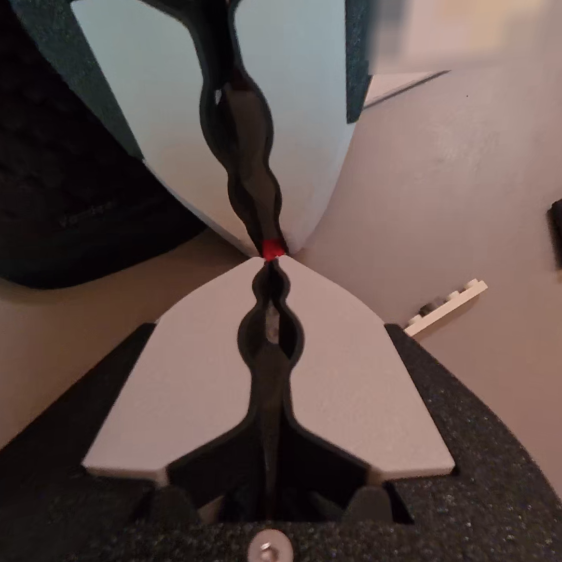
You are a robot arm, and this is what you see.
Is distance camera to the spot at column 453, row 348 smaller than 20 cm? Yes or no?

yes

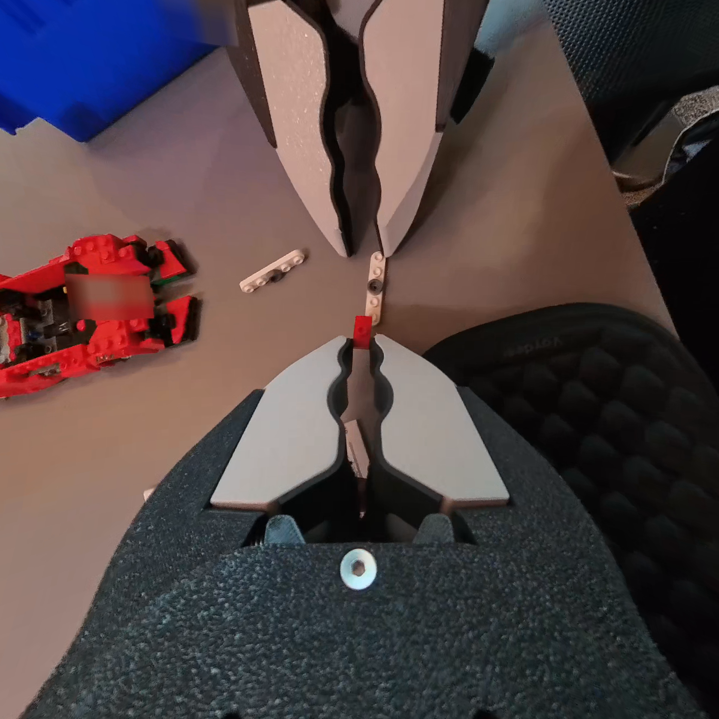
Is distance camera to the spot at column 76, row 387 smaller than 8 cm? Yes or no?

no

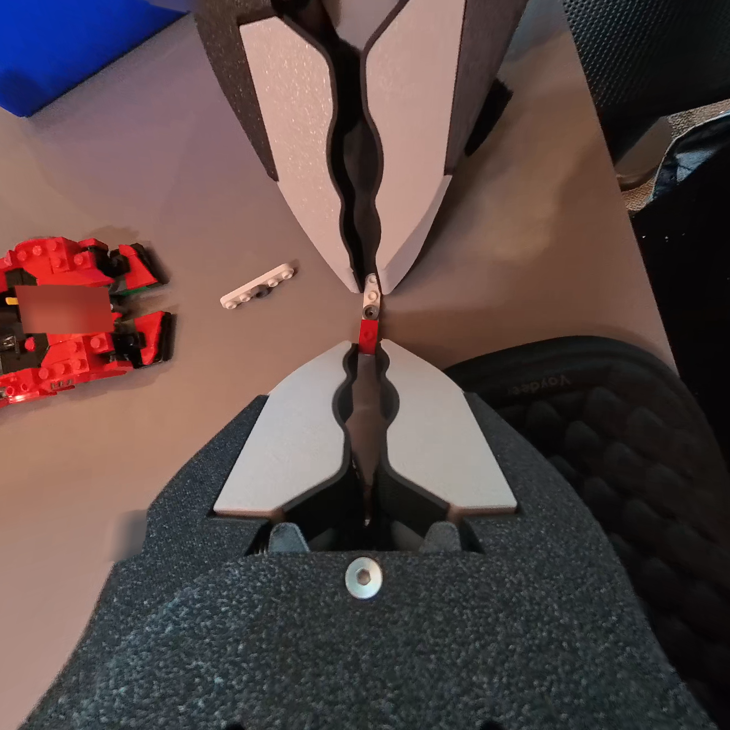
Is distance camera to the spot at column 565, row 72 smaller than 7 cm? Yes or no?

no

